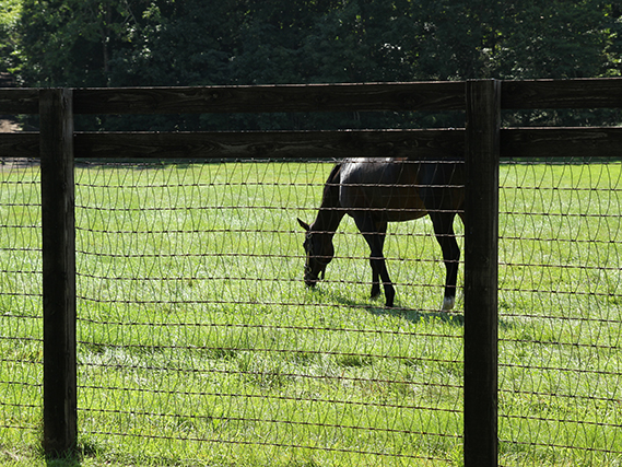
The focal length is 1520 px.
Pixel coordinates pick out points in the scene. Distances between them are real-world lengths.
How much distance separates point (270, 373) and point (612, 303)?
6.01m

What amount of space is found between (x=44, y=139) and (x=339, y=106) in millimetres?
1760

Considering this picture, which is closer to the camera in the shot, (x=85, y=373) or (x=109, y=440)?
(x=109, y=440)

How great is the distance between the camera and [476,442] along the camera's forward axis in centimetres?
803

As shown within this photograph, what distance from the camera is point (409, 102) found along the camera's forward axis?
8.05 m

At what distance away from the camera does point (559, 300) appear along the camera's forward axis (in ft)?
55.5

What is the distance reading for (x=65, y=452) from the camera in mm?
8991

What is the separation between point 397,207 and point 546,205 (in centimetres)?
1758

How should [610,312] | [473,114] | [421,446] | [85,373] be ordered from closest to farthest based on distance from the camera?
[473,114]
[421,446]
[85,373]
[610,312]

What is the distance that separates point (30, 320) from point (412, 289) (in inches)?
182

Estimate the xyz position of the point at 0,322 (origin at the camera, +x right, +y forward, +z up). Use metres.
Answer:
(-3.05, 14.92, -0.87)

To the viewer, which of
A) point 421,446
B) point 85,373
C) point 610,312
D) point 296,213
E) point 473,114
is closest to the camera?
point 473,114

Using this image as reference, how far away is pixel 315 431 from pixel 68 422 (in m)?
1.59

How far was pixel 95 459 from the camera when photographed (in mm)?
8928

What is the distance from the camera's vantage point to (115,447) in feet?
30.0

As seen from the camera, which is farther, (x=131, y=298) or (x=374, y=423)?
(x=131, y=298)

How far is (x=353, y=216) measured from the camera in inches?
743

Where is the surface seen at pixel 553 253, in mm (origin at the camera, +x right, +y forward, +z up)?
(3695, 23108, -300)

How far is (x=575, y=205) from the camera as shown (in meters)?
35.3

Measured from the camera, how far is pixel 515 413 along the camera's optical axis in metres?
10.3

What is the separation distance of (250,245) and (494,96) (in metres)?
17.1

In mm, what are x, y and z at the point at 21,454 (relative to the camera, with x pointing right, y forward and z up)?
(-1736, 9110, -1323)

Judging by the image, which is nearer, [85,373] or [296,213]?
[85,373]
